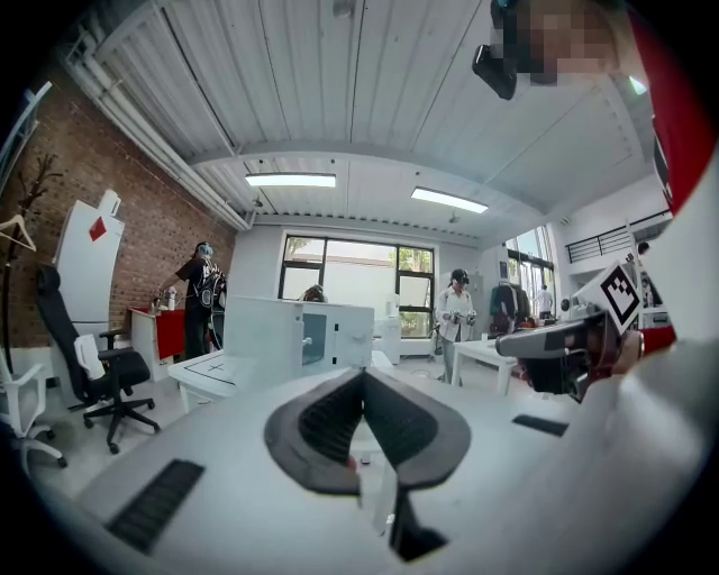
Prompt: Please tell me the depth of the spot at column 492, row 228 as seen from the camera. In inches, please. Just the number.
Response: 122

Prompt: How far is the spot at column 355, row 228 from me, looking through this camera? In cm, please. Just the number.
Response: 340

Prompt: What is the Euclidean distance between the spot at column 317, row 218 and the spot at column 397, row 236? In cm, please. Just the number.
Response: 176

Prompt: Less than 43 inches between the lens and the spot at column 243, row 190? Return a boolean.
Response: False

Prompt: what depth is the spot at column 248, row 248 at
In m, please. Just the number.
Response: 3.15

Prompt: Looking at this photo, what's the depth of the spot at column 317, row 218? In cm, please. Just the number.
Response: 332

